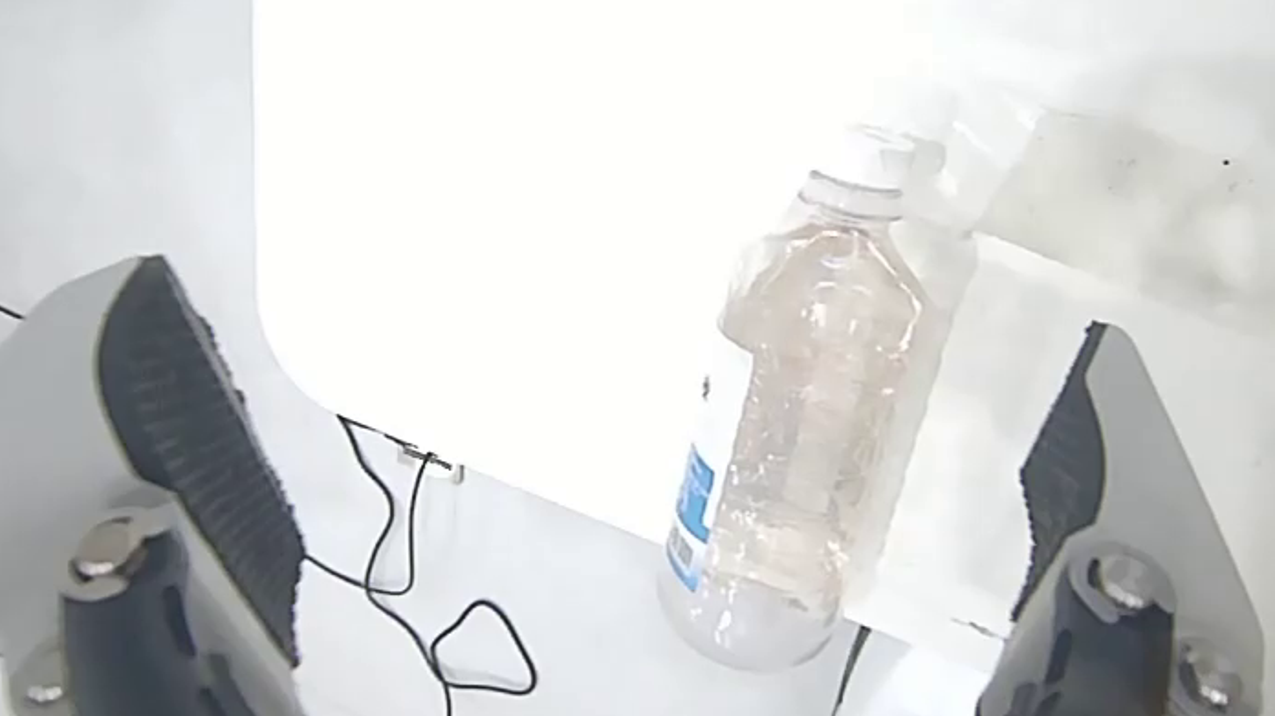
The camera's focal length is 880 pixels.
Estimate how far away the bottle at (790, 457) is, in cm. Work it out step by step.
Physical size ≈ 18.4 cm
Edges: (741, 668), (867, 129)
Size in the image = sqrt((867 - 741)^2 + (668 - 129)^2) = 554 px
Distance = focal length * physical size / size in the image = 880 * 18.4 / 554 = 29.2 cm
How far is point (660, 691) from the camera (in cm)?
117.6
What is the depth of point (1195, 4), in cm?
24.0
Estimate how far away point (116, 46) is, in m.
1.251
